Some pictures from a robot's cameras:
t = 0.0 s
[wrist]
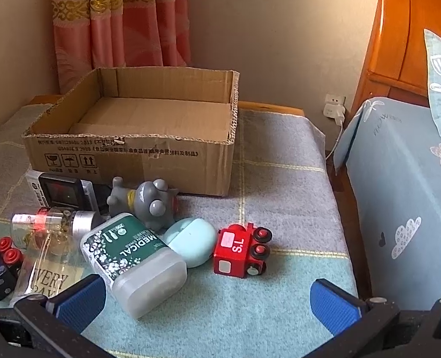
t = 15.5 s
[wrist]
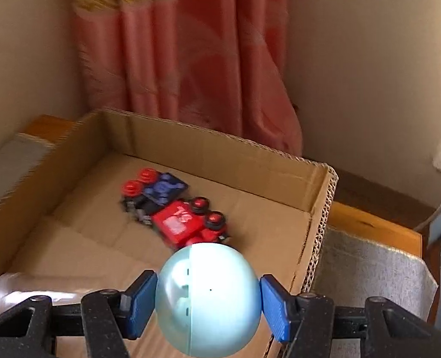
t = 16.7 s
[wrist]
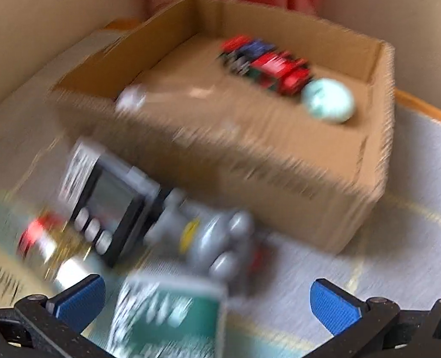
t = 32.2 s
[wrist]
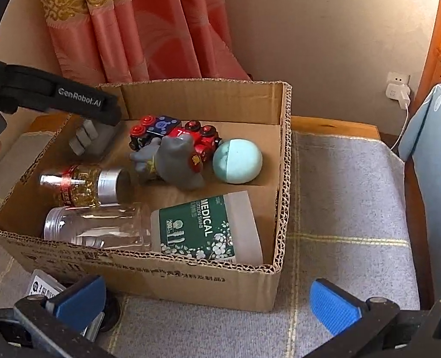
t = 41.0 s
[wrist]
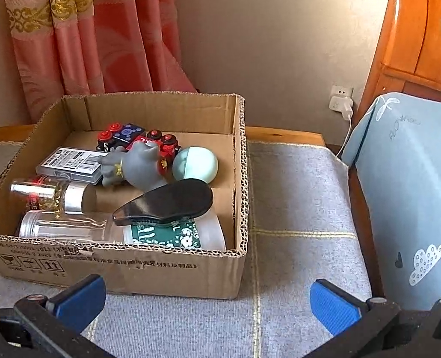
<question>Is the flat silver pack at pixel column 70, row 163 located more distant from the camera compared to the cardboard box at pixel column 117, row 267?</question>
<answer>Yep.</answer>
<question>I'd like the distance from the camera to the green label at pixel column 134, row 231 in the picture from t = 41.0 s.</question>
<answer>~260 mm.</answer>
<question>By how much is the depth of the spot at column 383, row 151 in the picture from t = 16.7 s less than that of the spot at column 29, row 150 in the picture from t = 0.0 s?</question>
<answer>148 mm.</answer>
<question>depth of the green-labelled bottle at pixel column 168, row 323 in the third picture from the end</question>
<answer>~155 mm.</answer>
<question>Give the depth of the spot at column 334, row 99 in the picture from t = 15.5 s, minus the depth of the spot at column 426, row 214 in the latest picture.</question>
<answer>319 mm.</answer>
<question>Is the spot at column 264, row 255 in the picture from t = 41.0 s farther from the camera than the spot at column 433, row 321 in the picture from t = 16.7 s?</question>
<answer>Yep.</answer>
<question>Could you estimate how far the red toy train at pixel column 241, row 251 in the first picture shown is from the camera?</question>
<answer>~284 mm.</answer>
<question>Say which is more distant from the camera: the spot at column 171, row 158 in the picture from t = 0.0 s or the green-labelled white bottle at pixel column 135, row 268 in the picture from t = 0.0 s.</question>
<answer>The spot at column 171, row 158 in the picture from t = 0.0 s.</answer>
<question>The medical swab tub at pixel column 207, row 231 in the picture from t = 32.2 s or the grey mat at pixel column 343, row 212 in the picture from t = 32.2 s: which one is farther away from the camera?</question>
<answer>The grey mat.</answer>
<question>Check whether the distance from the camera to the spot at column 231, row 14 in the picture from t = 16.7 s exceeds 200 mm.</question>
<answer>Yep.</answer>
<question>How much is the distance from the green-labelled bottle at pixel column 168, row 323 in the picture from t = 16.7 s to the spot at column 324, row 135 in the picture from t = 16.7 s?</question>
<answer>~215 mm.</answer>
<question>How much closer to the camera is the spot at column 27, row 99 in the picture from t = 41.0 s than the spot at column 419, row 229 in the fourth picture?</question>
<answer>240 mm.</answer>
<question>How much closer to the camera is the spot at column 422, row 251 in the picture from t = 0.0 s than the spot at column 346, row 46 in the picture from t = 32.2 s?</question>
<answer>360 mm.</answer>
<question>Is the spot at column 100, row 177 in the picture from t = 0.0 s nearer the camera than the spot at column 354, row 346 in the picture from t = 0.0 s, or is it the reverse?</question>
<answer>The spot at column 354, row 346 in the picture from t = 0.0 s.</answer>
